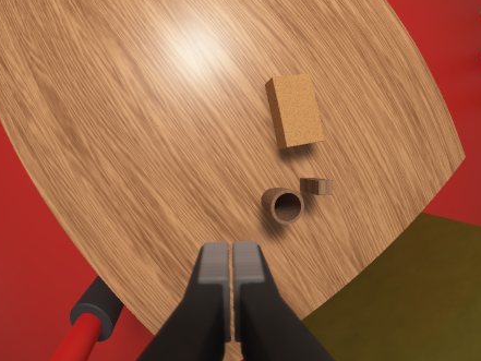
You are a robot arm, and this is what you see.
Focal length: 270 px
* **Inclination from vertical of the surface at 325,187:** 89°
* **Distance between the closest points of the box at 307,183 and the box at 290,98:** 57 millimetres
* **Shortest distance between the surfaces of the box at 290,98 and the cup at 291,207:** 63 millimetres
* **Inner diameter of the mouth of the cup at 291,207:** 42 millimetres
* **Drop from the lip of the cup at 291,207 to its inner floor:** 74 millimetres
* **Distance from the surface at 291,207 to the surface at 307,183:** 50 millimetres
